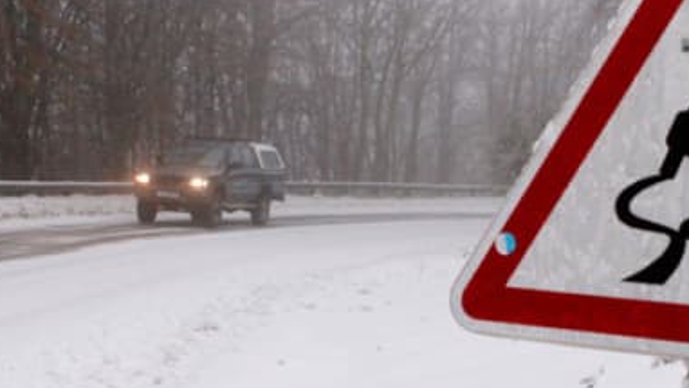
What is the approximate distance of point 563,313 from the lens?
5.76 feet

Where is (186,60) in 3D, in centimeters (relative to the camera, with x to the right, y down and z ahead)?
(-624, -526, 4187)

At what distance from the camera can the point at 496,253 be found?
182 cm

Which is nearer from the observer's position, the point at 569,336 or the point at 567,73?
the point at 569,336

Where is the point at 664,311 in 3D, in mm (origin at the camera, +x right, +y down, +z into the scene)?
(483, 180, 1650)

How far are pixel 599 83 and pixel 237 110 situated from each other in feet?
152

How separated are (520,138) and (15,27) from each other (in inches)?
930

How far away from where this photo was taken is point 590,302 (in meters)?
1.73

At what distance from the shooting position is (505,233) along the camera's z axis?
1822 millimetres

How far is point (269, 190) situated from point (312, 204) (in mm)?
9934

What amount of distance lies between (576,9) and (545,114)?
1858 cm

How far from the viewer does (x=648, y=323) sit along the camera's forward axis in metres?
1.66

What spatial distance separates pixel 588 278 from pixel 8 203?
22.8 metres

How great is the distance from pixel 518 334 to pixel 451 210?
37121 mm

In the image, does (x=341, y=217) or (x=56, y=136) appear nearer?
(x=341, y=217)

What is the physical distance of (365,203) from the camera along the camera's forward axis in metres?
37.8

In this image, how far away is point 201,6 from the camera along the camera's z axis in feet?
125

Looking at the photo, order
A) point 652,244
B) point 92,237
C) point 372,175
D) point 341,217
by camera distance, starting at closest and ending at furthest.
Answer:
point 652,244, point 92,237, point 341,217, point 372,175

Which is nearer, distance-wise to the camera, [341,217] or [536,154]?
[536,154]

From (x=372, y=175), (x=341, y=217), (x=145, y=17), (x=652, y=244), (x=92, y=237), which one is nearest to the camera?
(x=652, y=244)

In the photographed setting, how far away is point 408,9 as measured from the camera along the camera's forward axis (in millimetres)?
55121

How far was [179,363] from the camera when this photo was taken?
28.5 feet

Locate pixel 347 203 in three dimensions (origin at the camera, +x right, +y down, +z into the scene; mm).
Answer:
(68, 322, 36704)
